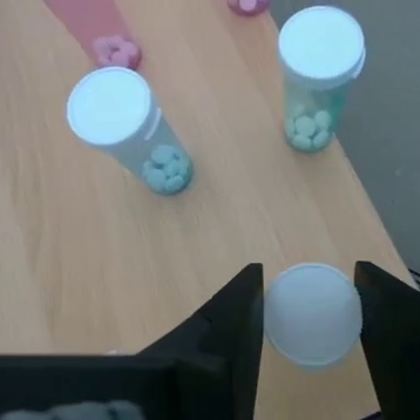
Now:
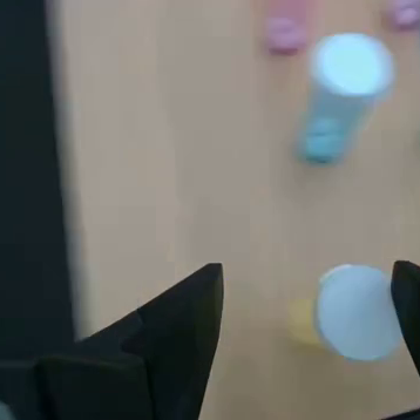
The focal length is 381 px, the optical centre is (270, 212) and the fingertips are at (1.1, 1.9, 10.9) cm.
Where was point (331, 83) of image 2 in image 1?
[84, 137]
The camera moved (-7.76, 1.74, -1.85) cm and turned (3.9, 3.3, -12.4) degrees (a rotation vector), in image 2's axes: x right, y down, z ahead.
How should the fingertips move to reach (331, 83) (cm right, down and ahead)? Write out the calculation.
Match in image 1: (84, 137)
Lens distortion: small
Corrected for the turn = (84, 137) rotated by (-3.9, -3.3, 12.4) degrees = (77, 121)
Disparity in x = 77 − 331 = -254 px
Pixels from centre = 77 − 270 = -193 px
Depth = (focal length × move right − pixels from centre × move ahead) / disparity = (381 × (-7.76) − (-193) × (-1.85)) / (-254) = (-2956.56 − 357.05) / (-254) = -3313.61 / (-254) = 13.0 cm
Right of the camera = (x − centre x) × depth / focal length = (331 − 270) × 13.0 / 381 = 2.1 cm
Down from the camera = (y − centre y) × depth / focal length = (83 − 212) × 13.0 / 381 = -4.4 cm
From the fingertips = (right, down, depth) − fingertips = (2.1, -4.4, 13.0) − (1.1, 1.9, 10.9) = (1.0, -6.3, 2.1) cm
If I closed now, would that point be between the fingertips? no
